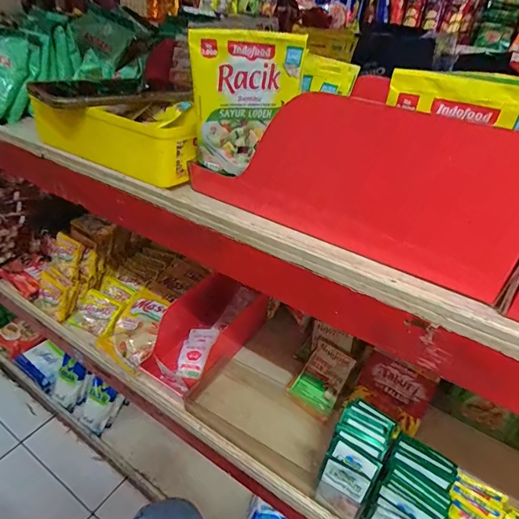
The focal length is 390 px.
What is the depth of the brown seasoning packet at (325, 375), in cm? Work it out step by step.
Edges: (342, 351), (304, 408)
True span ≈ 12.0 cm
Apparent span = √((342 − 304)² + (408 − 351)²) = 69 px
Depth = focal length × true span / apparent span = 390 × 12.0 / 69 = 67.8 cm
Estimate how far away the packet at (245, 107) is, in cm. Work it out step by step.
Edges: (239, 29), (239, 175)
True span ≈ 13.0 cm
Apparent span = 175 − 29 = 146 px
Depth = focal length × true span / apparent span = 390 × 13.0 / 146 = 34.7 cm
